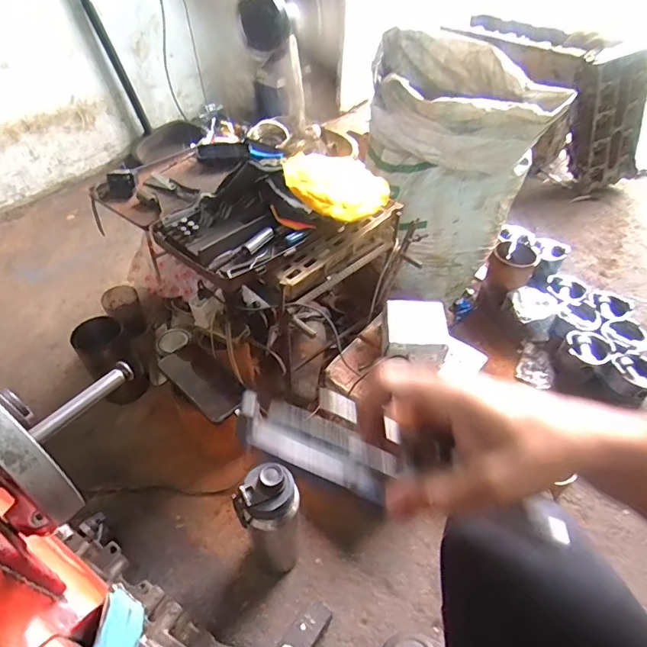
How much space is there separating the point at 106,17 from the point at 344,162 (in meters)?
1.161

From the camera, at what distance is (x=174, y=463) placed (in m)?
0.769

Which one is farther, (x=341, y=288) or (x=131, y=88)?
(x=131, y=88)

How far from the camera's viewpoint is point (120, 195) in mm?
817

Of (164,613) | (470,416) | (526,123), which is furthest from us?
(526,123)

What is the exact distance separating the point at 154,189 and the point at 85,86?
0.876 m

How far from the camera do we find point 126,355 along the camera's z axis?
2.920ft

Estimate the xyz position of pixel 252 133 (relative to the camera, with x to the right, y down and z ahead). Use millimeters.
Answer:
(-182, -487, 1140)

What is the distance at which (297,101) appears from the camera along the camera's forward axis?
91.6 cm

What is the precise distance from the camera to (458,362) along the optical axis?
0.813 meters

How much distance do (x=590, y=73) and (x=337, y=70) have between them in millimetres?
897

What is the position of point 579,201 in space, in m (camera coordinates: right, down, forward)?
(0.868, -0.413, 1.512)

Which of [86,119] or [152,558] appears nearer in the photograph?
[152,558]

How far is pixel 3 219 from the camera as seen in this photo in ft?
4.458

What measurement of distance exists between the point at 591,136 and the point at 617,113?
0.086 meters

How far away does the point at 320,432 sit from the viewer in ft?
0.971

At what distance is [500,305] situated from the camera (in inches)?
42.28

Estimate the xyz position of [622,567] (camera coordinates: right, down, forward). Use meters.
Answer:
(0.484, 0.395, 0.723)

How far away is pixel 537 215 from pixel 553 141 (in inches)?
14.79

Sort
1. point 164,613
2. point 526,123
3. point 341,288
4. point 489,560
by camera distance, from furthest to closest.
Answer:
point 341,288 → point 526,123 → point 164,613 → point 489,560

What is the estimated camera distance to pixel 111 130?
5.019 feet

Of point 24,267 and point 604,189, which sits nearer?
point 24,267

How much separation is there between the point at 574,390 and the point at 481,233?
0.409m
